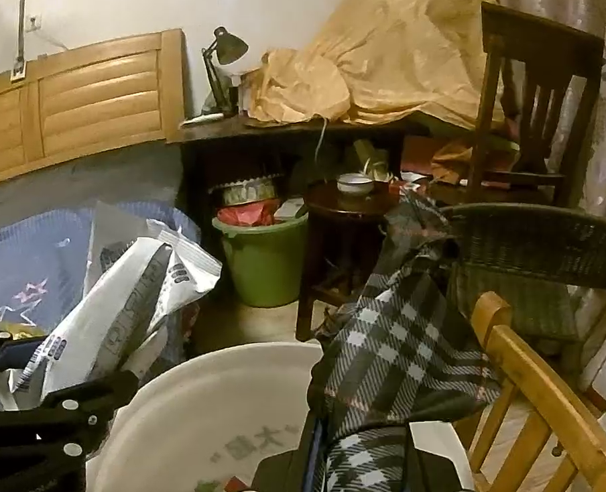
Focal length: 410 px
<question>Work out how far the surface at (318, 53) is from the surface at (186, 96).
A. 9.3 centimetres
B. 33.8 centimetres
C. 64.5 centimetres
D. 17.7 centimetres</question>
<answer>C</answer>
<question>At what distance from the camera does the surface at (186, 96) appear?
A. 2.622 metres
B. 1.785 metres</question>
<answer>B</answer>
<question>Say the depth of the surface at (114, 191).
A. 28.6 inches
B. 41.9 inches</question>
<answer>B</answer>
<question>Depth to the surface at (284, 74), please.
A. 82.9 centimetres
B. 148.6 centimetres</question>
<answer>B</answer>
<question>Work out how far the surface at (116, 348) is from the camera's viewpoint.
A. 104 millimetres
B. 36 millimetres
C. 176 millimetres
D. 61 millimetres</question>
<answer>C</answer>
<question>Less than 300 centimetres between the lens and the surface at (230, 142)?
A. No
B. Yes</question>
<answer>B</answer>
